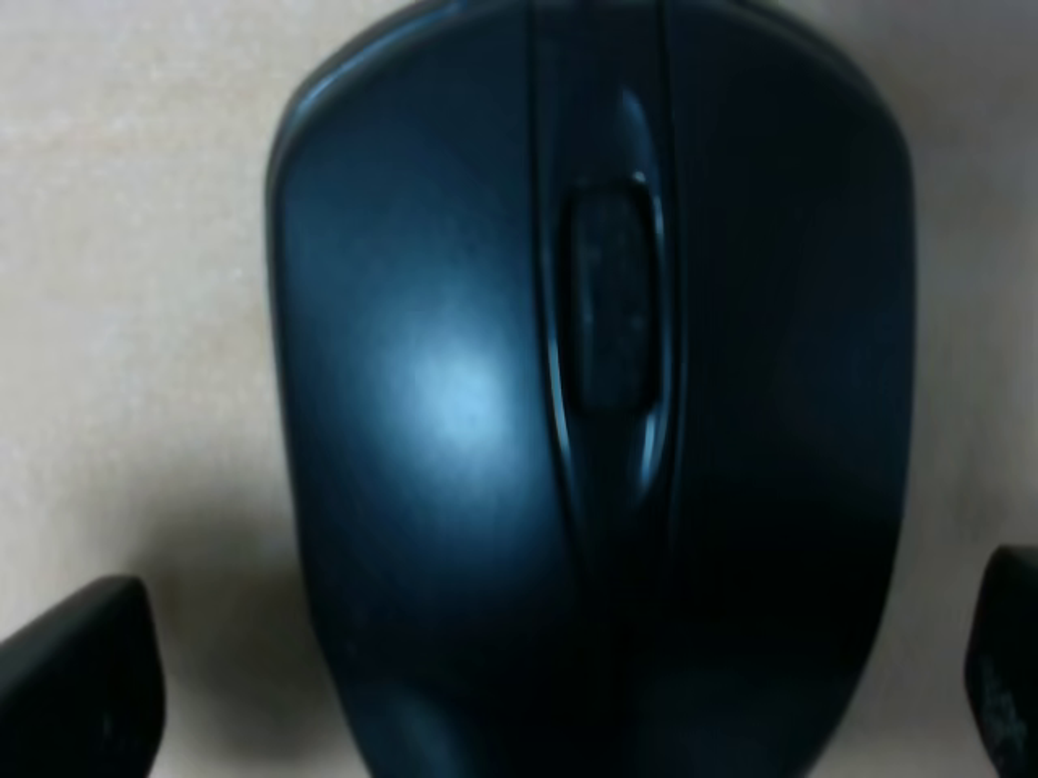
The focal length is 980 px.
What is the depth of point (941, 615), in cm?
14.3
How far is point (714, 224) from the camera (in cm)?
8.4
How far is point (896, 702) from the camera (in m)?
0.151
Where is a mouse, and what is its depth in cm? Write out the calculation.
Pixel: (592, 243)
Edges: (279, 389), (912, 389)
Size in pixels = 912 − 279 = 633 px
Physical size ≈ 5.8 cm
Depth = focal length × physical size ÷ size in pixels = 980 × 5.8 ÷ 633 = 9.0 cm
